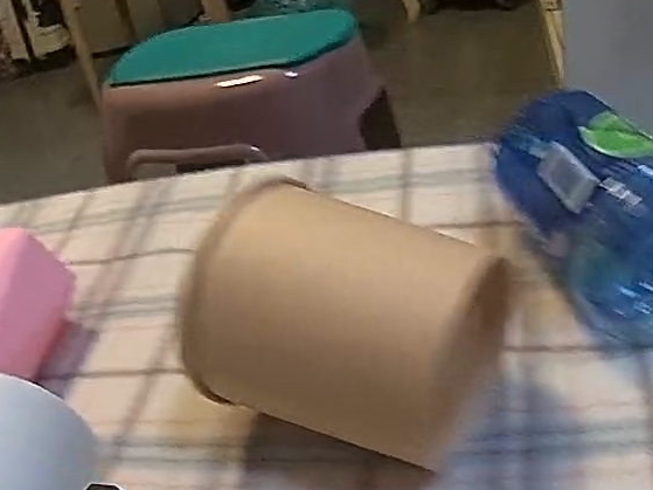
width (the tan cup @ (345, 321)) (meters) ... 0.073
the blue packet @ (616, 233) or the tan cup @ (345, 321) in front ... tan cup
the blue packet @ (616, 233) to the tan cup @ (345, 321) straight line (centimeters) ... 10.7
